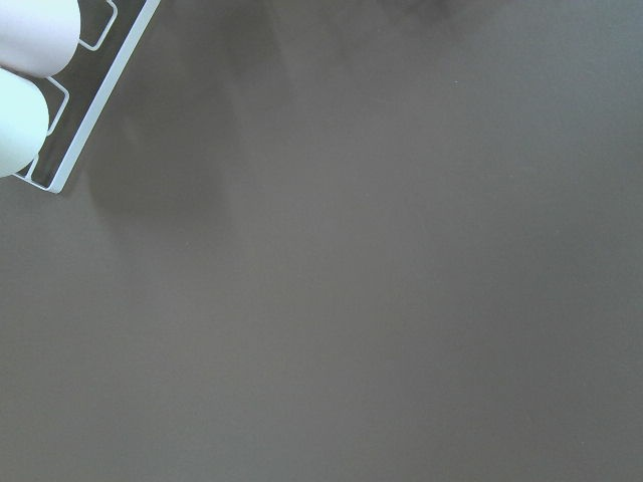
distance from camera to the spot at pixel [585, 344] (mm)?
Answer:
roughly 349 mm
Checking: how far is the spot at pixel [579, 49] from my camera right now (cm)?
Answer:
roughly 37.3 cm
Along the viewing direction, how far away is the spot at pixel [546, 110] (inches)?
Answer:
roughly 14.6 in
